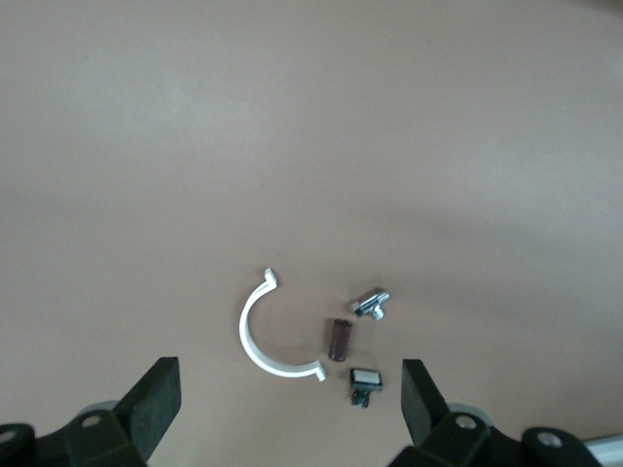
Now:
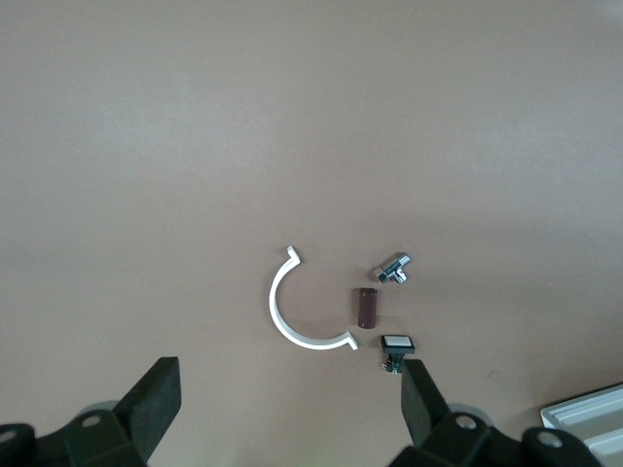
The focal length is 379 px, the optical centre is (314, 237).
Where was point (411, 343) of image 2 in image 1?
[379, 380]
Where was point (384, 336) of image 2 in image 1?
[353, 369]
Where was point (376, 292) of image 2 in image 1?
[350, 325]
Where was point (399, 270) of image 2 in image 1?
[377, 306]
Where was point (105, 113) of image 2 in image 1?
[88, 107]
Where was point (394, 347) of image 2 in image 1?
[362, 383]
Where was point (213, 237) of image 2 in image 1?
[189, 250]
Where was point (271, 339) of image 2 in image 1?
[237, 359]
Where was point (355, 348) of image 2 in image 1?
[323, 379]
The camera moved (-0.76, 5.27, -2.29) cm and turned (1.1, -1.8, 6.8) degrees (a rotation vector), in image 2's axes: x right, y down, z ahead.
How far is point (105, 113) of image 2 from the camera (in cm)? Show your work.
In image 1: (88, 107)
Lens distortion: small
Corrected for the turn = (88, 107) rotated by (-1.1, 1.8, -6.8) degrees = (92, 144)
Parallax in y = 144 − 113 = 31 px
Pixels from centre = 144 − 237 = -93 px
Depth = (focal length × move down − pixels from centre × move ahead) / parallax = (379 × 5.27 − (-93) × (-2.29)) / 31 = (1997.33 − 212.97) / 31 = 1784.36 / 31 = 57.6 cm
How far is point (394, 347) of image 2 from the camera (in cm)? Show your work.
In image 1: (362, 383)
Lens distortion: small
Corrected for the turn = (362, 383) rotated by (-1.1, 1.8, -6.8) degrees = (392, 385)
Parallax in y = 385 − 347 = 38 px
Pixels from centre = 385 − 237 = 148 px
Depth = (focal length × move down − pixels from centre × move ahead) / parallax = (379 × 5.27 − 148 × (-2.29)) / 38 = (1997.33 − (-338.92)) / 38 = 2336.25 / 38 = 61.5 cm
